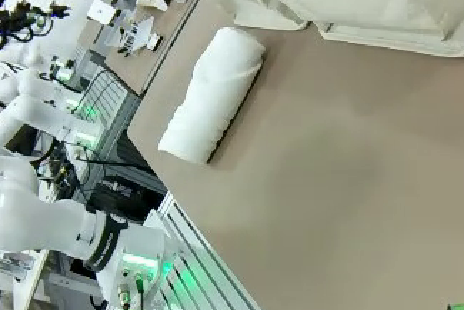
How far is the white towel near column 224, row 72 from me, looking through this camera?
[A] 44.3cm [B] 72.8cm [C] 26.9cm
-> [B] 72.8cm
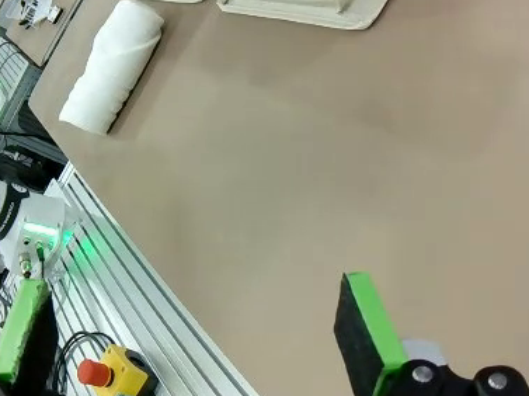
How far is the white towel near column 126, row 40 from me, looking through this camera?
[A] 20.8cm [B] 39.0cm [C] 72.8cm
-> [C] 72.8cm
